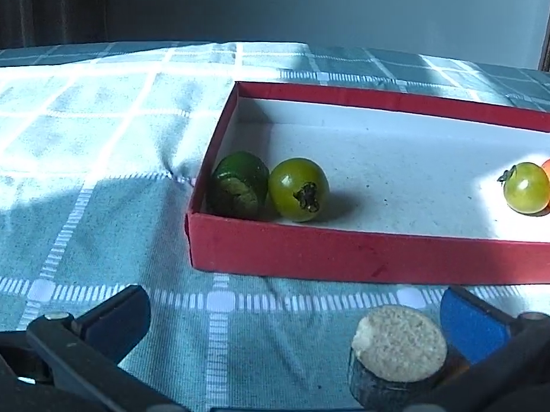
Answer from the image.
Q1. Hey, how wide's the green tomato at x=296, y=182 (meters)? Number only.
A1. 0.03

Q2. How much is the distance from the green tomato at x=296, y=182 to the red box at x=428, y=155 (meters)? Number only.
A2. 0.15

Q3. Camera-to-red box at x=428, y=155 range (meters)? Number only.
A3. 0.33

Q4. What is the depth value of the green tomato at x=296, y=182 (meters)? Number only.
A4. 0.23

